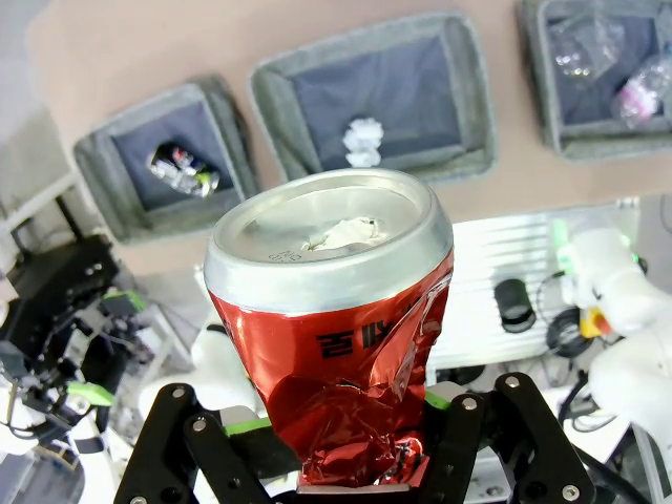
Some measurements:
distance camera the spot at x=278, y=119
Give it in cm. approx. 51.7 cm
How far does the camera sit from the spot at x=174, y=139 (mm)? approx. 576 mm
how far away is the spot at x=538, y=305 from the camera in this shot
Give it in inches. approx. 32.9 in
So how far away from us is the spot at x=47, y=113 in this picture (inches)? approx. 58.0 in
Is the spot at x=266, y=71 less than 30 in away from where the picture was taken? yes
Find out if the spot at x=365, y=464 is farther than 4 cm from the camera yes
